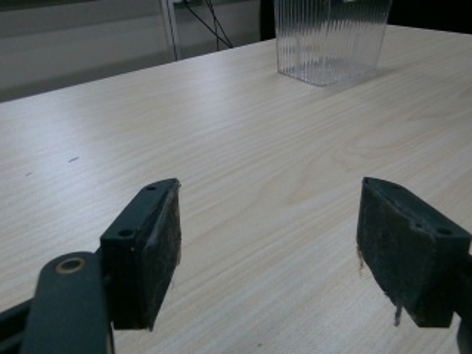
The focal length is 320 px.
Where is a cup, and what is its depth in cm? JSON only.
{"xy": [331, 40], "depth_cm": 32.4}
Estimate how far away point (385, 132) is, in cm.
26.4
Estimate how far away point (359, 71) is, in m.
0.37
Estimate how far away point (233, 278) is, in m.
0.15
